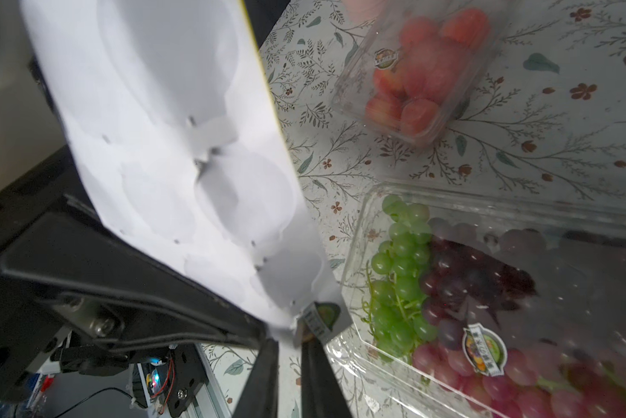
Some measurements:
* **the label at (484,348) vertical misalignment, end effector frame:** 0.06 metres down.
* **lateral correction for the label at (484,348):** Right.
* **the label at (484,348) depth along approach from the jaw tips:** 0.05 metres.
